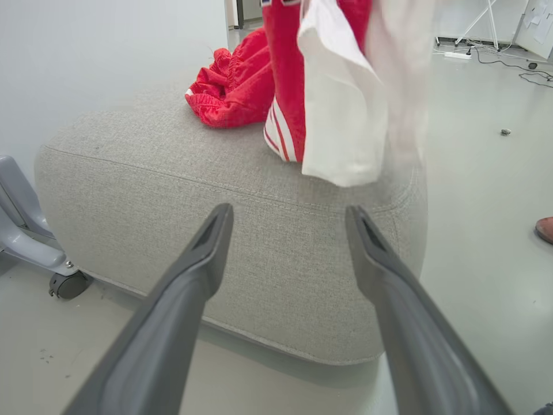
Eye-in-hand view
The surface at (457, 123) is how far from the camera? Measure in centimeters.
The surface at (457, 123) sits 127.0 centimeters from the camera.
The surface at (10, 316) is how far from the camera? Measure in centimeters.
The surface at (10, 316) sits 52.8 centimeters from the camera.
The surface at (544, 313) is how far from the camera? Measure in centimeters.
The surface at (544, 313) sits 52.7 centimeters from the camera.
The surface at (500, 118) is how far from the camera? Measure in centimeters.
The surface at (500, 118) sits 133.4 centimeters from the camera.
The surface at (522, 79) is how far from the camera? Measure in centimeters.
The surface at (522, 79) sits 195.8 centimeters from the camera.
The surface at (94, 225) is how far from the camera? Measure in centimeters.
The surface at (94, 225) sits 37.3 centimeters from the camera.
